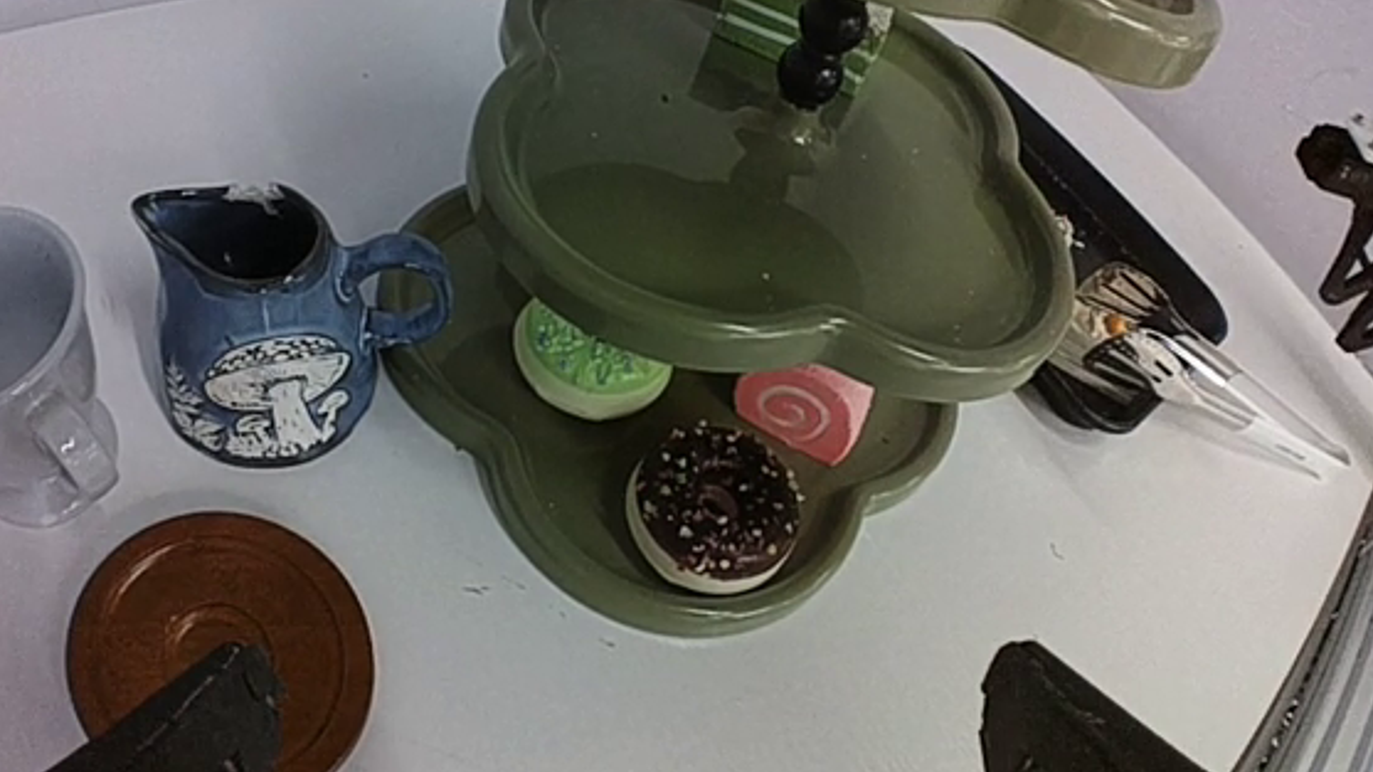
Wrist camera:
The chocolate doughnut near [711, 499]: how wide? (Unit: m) Close to 0.065 m.
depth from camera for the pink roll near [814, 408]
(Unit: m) I'd estimate 0.350 m.
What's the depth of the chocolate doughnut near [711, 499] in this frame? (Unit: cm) Looks like 30.4 cm.
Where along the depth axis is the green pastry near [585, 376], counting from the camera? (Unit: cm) 33.5 cm from the camera.
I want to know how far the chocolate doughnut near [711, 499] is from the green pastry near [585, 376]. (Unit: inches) Roughly 2.8 in in a straight line.
